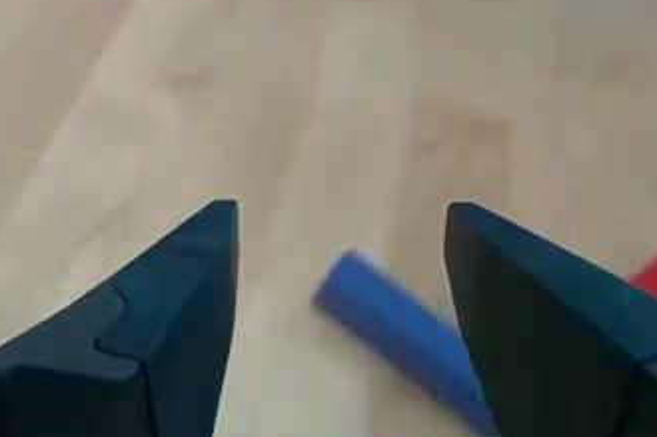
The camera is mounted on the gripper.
<question>pointing line of jaws within 50 mm of the blue bar seen at (408,340)</question>
<answer>no</answer>
<question>How much approach distance remains between the fingertips and the blue bar seen at (408,340)? Roughly is fine.</question>
<answer>roughly 80 mm</answer>
